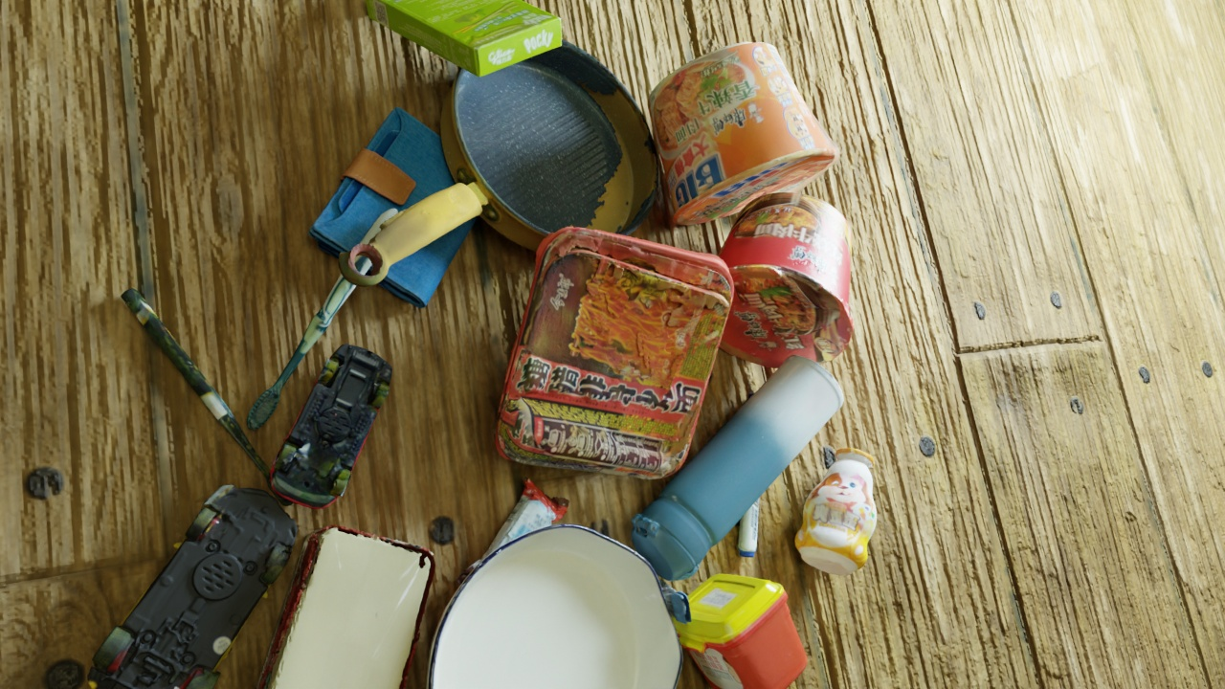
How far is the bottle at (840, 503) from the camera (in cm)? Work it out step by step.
Edges: (858, 450), (824, 572)
Physical size parallel to the image plane: about 11.3 cm
Apparent size = sqrt((858 - 824)^2 + (572 - 450)^2) = 127 px
Focal length: about 880 px
Distance from the camera = focal length * physical size / apparent size = 880 * 11.3 / 127 = 78.3 cm
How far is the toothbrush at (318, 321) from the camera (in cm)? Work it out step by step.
Edges: (396, 208), (251, 429)
Physical size parallel to the image plane: about 19.2 cm
Apparent size = sqrt((396 - 251)^2 + (429 - 208)^2) = 264 px
Distance from the camera = focal length * physical size / apparent size = 880 * 19.2 / 264 = 64.0 cm
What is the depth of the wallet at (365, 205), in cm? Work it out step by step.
Edges: (417, 118), (332, 256)
Physical size parallel to the image plane: about 12.8 cm
Apparent size = sqrt((417 - 332)^2 + (256 - 118)^2) = 162 px
Distance from the camera = focal length * physical size / apparent size = 880 * 12.8 / 162 = 69.5 cm
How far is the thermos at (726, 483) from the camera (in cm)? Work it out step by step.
Edges: (830, 372), (649, 561)
Physical size parallel to the image plane: about 22.0 cm
Apparent size = sqrt((830 - 649)^2 + (561 - 372)^2) = 262 px
Distance from the camera = focal length * physical size / apparent size = 880 * 22.0 / 262 = 73.9 cm
